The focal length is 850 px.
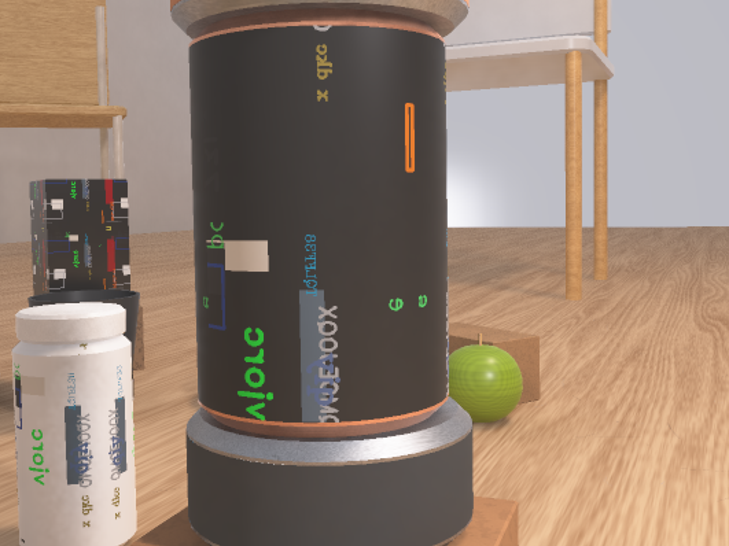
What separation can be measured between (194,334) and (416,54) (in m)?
1.002

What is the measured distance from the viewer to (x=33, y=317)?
422 mm

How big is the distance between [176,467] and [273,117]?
0.431m

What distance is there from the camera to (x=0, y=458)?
0.612m

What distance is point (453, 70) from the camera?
164.8cm

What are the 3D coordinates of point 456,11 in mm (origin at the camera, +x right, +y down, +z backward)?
(25, -71, -230)

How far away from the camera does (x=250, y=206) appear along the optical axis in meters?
0.216

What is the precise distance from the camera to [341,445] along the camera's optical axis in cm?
21.8

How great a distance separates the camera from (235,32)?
0.214 meters

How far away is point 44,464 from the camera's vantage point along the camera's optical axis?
0.424 m

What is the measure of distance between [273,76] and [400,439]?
99mm

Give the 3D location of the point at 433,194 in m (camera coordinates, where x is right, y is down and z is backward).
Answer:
(0.018, -0.021, -0.230)

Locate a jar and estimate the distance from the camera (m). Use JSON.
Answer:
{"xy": [73, 431], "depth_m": 0.423}

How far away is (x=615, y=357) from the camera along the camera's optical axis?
97.7 cm

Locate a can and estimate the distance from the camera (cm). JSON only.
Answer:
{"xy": [331, 494], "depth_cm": 21.5}

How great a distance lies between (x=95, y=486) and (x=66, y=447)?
2.5 cm
